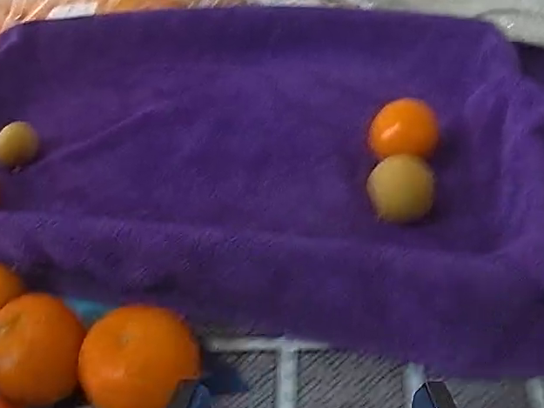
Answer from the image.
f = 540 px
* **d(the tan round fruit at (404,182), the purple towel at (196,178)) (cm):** 9.8
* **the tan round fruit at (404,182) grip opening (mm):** 27
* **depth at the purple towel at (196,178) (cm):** 24.5
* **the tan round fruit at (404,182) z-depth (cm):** 20.8
